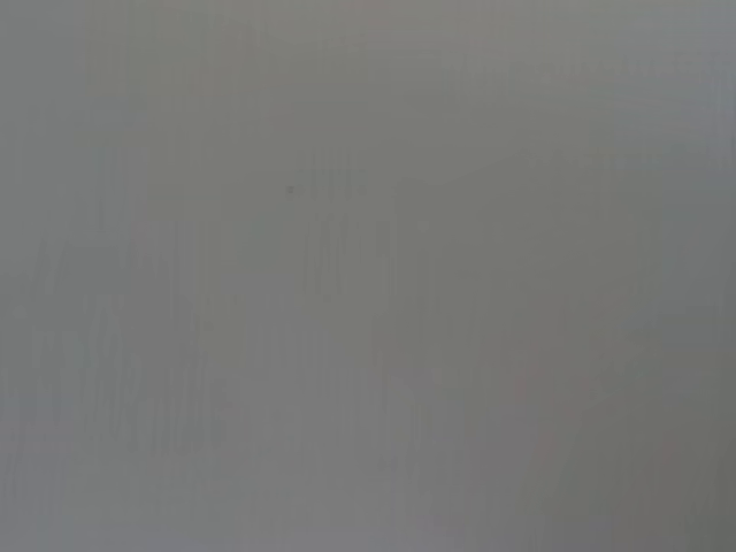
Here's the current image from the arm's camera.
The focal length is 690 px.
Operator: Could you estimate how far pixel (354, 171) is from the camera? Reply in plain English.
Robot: Maybe 382 millimeters.
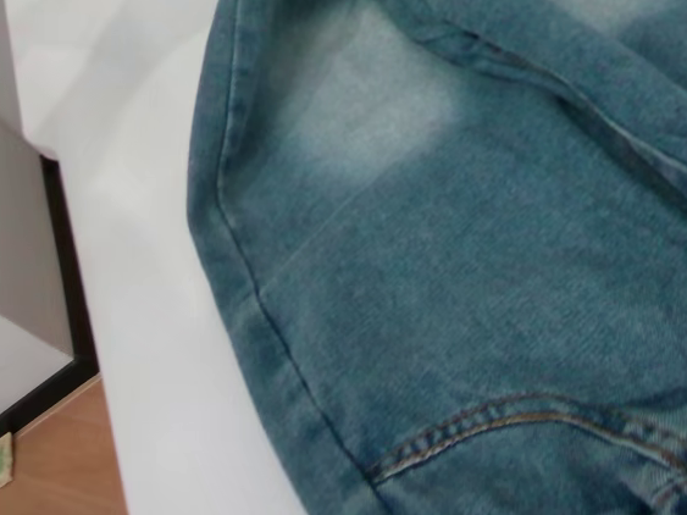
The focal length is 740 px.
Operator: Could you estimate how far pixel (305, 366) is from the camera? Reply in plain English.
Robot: Maybe 333 millimeters.
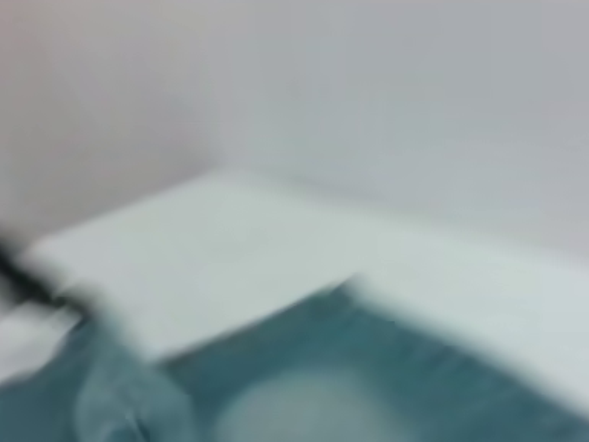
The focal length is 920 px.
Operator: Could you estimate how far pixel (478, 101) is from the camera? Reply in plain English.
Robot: Maybe 654 millimeters.
